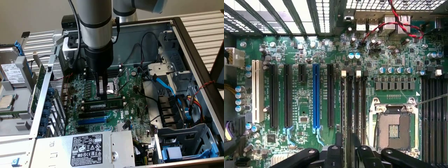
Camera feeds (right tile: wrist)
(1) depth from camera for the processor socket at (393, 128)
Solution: about 20.7 cm
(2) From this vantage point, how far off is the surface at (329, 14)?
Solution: about 14.1 cm
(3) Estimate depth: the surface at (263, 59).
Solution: about 19.9 cm
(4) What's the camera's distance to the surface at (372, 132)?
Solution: about 20.6 cm
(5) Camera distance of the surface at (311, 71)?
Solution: about 20.4 cm
